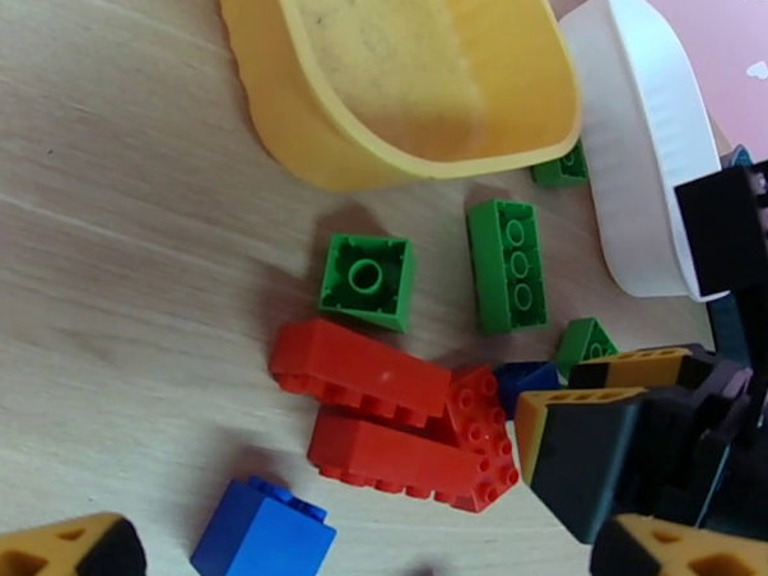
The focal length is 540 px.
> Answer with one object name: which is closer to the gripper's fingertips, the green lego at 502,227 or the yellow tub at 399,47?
The green lego
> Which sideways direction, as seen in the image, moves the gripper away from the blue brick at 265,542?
Right
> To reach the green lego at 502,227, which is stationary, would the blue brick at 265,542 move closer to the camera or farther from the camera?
Farther
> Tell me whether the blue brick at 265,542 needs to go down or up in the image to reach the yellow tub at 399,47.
Up
